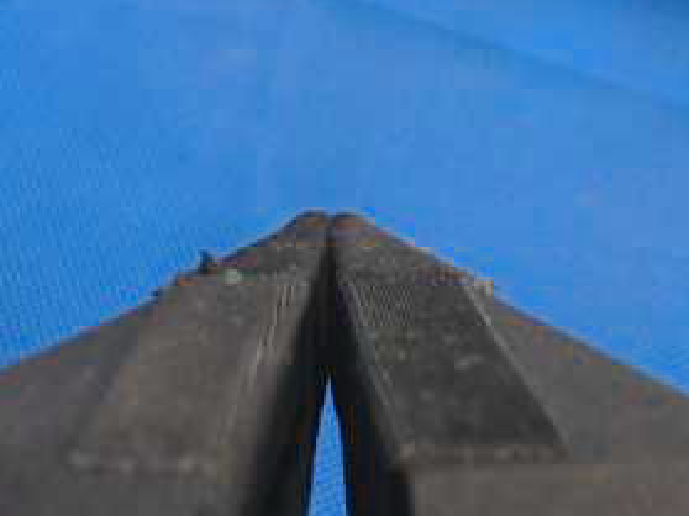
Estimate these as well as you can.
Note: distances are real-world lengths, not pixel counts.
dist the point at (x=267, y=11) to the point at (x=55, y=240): 6 centimeters
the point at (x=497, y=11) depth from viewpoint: 30 centimeters
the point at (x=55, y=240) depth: 26 centimeters
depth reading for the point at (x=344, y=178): 27 centimeters
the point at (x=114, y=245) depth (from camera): 26 centimeters
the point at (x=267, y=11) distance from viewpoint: 29 centimeters
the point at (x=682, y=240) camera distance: 27 centimeters
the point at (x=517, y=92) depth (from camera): 29 centimeters
